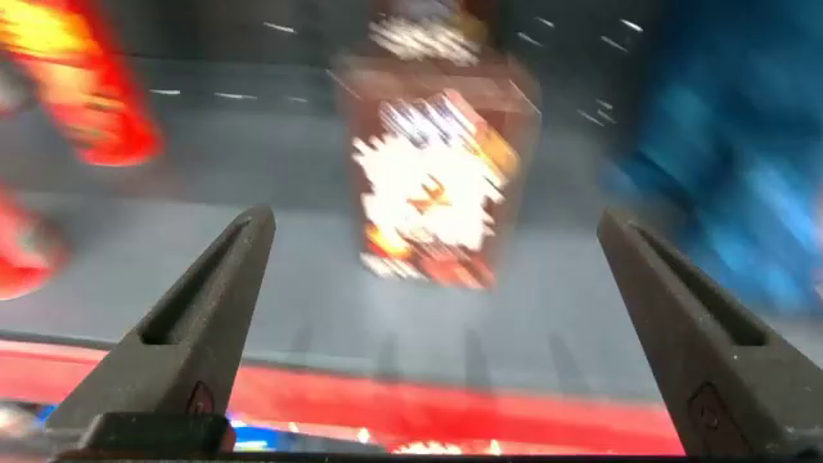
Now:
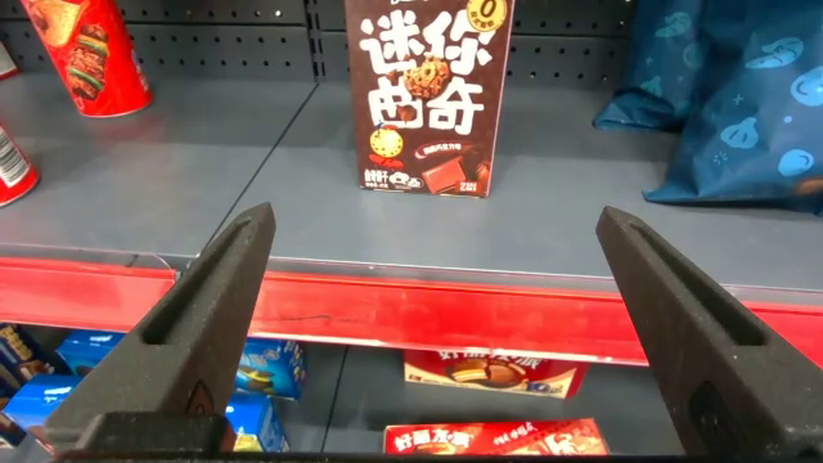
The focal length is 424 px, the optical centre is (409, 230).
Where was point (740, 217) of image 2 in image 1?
hidden
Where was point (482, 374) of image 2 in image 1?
hidden
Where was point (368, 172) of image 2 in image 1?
[368, 256]
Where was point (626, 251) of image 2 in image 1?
on the gripper
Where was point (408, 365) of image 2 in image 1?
hidden
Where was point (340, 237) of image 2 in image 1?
[337, 328]
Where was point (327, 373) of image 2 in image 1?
hidden
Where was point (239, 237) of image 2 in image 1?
on the gripper
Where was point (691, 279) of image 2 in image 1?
on the gripper
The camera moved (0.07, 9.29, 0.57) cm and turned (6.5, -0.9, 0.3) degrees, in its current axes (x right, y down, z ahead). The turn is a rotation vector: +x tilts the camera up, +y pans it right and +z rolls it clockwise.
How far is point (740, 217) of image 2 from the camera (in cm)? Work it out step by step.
Match in image 1: hidden, so can't triangulate
Estimated depth ≈ 28.8 cm
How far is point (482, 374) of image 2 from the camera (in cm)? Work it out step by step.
Match in image 1: hidden, so can't triangulate
Estimated depth ≈ 64.1 cm
